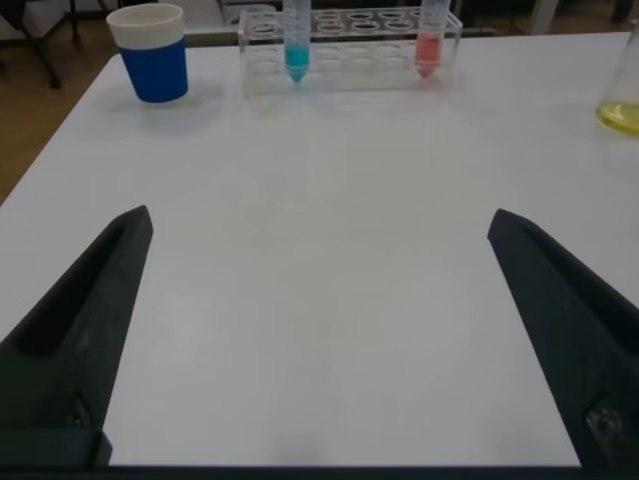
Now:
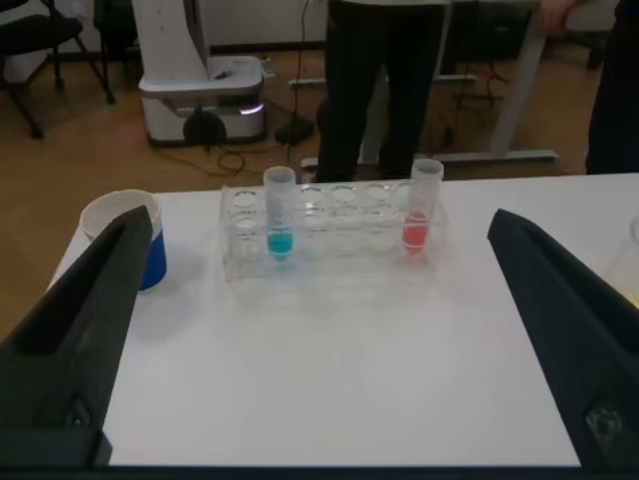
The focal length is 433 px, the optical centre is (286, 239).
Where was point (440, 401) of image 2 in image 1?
[450, 168]
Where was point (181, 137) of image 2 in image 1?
hidden
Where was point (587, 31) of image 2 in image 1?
out of view
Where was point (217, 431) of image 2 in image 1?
[236, 185]
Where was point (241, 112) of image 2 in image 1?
hidden
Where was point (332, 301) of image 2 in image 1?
[346, 109]
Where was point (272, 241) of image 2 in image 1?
[288, 53]
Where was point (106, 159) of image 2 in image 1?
hidden
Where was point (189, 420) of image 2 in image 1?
[210, 178]
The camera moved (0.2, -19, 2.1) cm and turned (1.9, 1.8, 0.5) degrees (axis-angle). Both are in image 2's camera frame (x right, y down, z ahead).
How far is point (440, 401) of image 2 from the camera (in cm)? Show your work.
Same point in image 1: (450, 168)
Lens distortion: small
With the camera's turn undone = (450, 168) rotated by (-1.9, -1.8, -0.5) degrees = (433, 182)
Disparity in y = 182 − 401 = -219 px
Pixels from centre = 182 − 239 = -57 px
Depth = (focal length × move down − pixels from centre × move ahead) ÷ disparity = (433 × (-19) − (-57) × 2.1) ÷ (-219) = (-8227 − (-119.7)) ÷ (-219) = -8107.3 ÷ (-219) = 37.0 cm
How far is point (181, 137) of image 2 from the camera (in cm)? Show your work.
Same point in image 1: hidden, so can't triangulate
Estimated depth ≈ 209.9 cm
